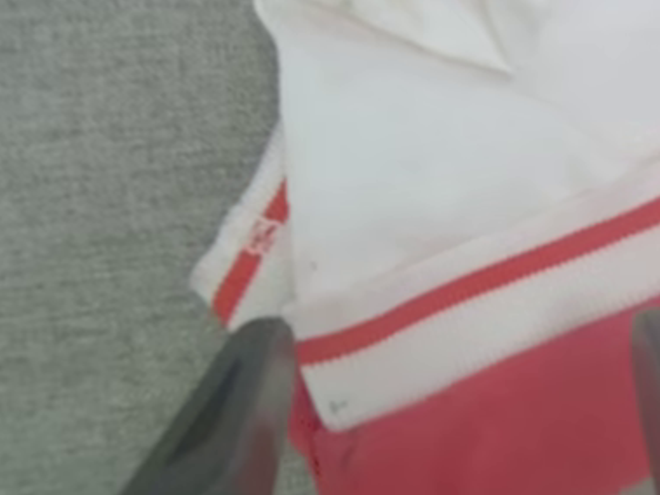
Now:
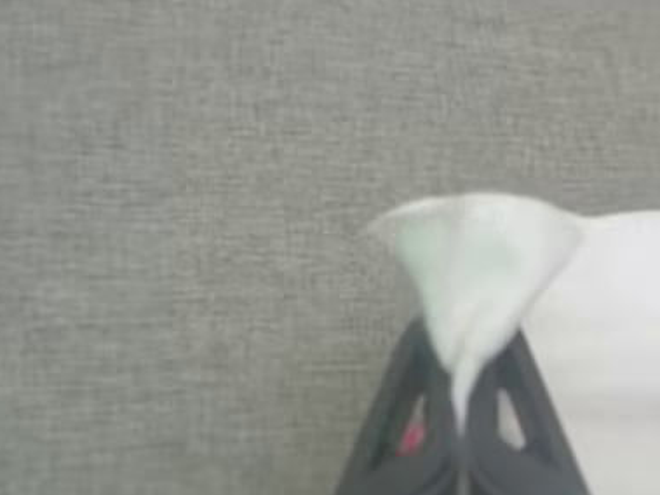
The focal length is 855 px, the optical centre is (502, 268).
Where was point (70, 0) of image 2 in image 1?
out of view
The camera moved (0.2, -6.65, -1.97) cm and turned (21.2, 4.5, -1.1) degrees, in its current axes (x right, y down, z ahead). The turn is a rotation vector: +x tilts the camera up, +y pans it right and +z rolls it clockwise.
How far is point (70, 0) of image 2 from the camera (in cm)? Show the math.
Match in image 1: out of view, so can't triangulate
Estimated depth ≈ 22.2 cm
